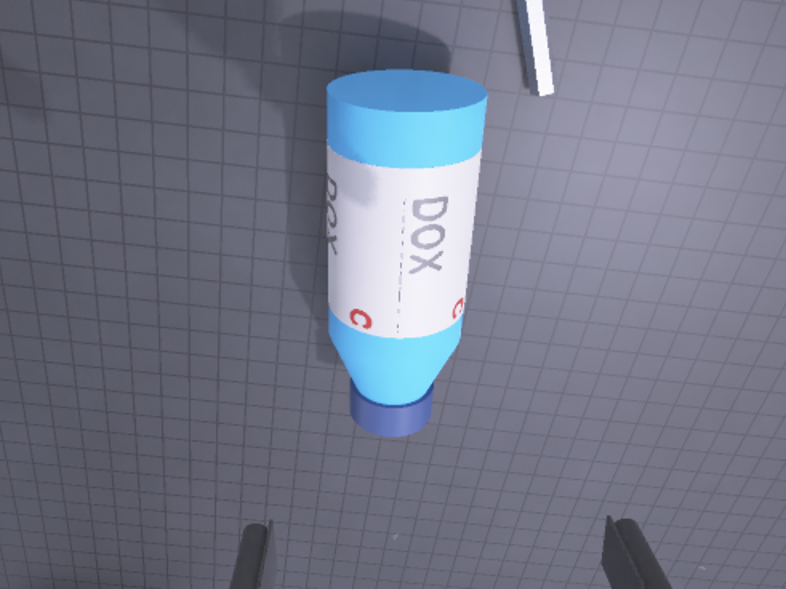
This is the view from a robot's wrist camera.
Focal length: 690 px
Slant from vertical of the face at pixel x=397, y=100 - 0°
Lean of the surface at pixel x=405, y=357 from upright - 83°
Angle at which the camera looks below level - 59°
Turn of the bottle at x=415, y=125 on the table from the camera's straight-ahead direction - 5°
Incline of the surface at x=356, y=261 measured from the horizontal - 37°
